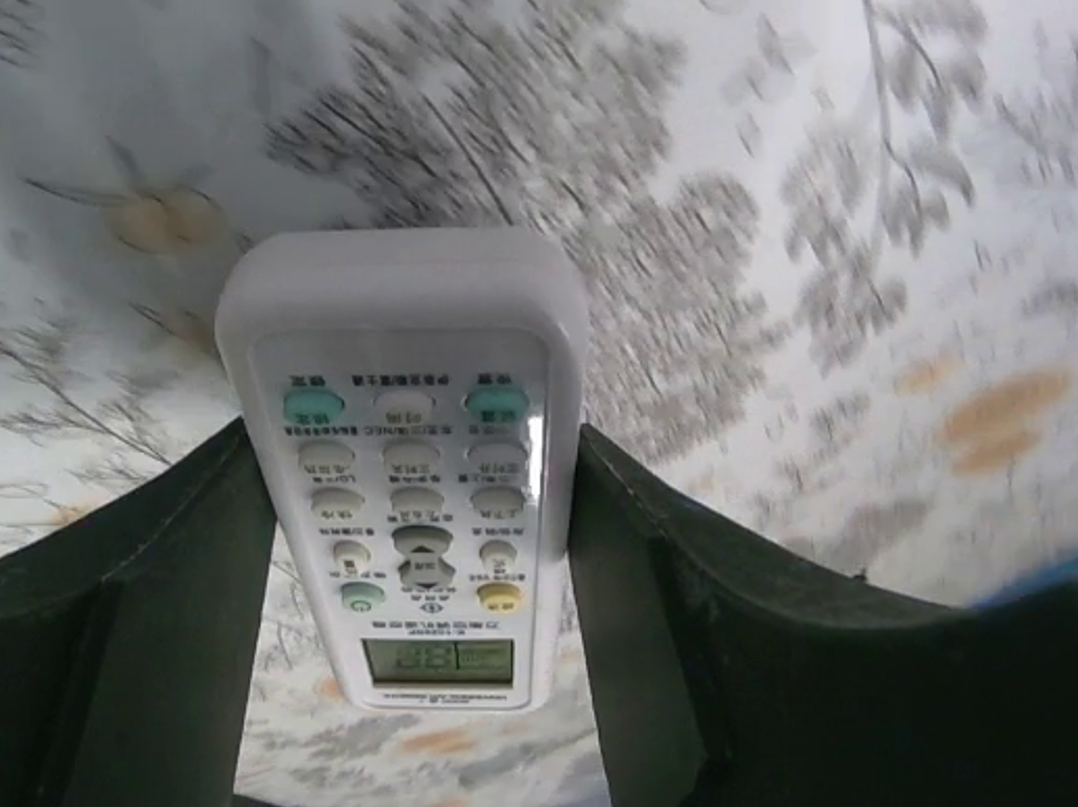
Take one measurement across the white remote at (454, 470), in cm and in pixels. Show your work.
Physical size: about 4.6 cm
Opposite edges: (263, 470), (572, 470)
Size in pixels = 572 - 263 = 309 px
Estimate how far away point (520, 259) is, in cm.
10.0
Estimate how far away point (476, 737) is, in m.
0.457
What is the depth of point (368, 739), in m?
0.404
